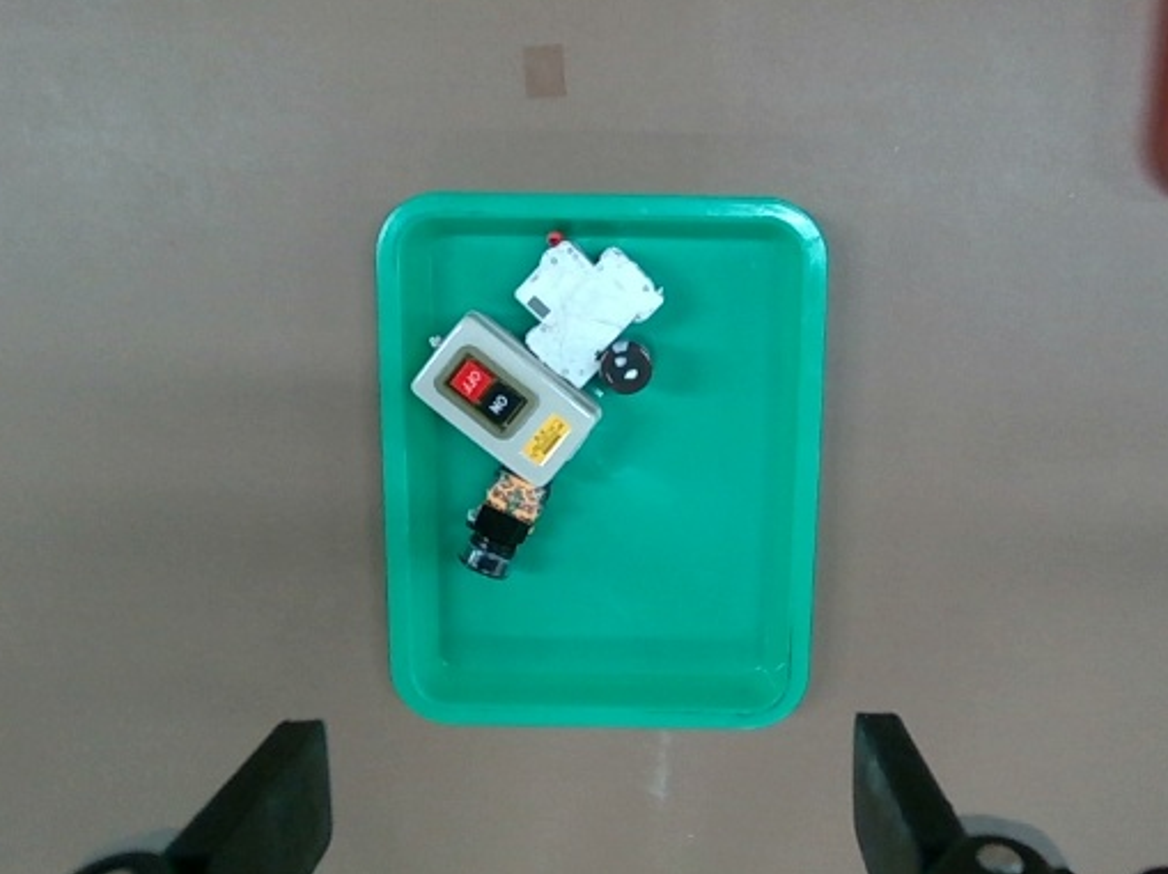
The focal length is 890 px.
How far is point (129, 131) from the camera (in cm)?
53.2
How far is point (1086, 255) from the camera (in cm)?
54.4
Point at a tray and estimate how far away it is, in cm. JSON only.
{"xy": [652, 606], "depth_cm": 58.2}
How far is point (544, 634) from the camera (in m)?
0.585
